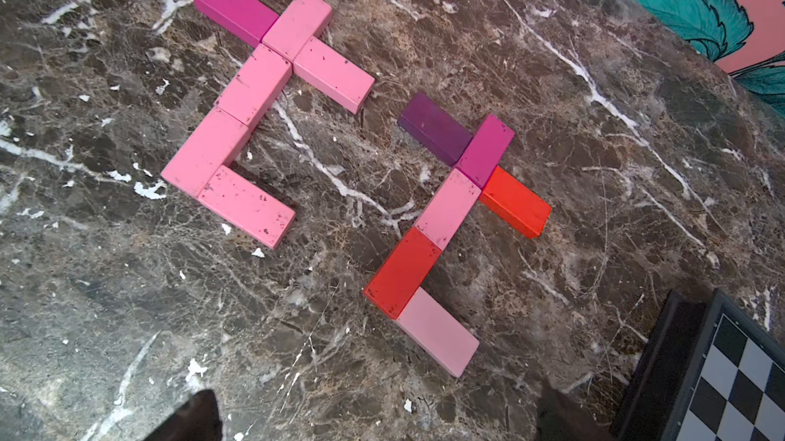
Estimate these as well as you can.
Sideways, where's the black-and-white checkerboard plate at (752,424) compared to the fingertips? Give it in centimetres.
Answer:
29.4 right
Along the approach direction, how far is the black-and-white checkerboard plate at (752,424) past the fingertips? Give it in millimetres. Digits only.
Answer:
107
